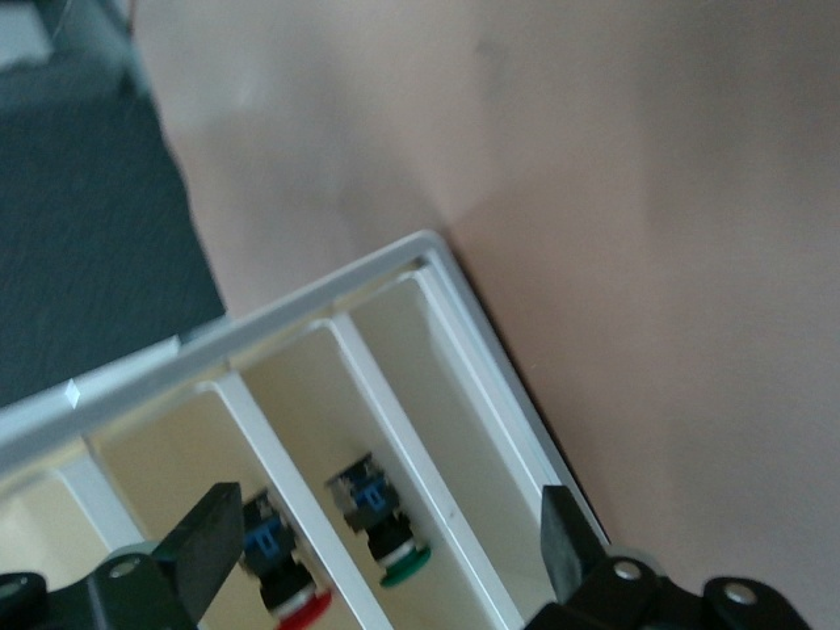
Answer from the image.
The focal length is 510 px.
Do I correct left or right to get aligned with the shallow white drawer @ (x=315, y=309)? left
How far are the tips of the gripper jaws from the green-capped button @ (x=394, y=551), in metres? 0.178
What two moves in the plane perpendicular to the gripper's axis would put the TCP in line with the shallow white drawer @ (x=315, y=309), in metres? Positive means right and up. -0.046, 0.059
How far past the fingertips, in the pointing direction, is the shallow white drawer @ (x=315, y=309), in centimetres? 10.5
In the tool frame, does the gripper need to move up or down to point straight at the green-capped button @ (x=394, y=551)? down
